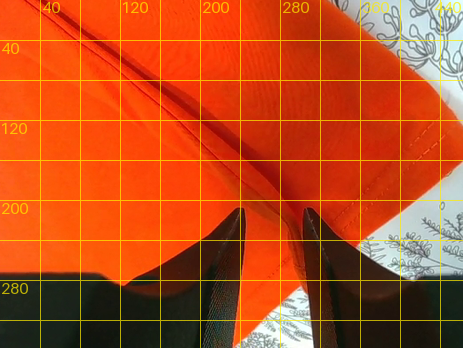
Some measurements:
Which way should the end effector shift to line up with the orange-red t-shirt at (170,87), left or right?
left
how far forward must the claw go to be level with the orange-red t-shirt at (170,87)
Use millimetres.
44
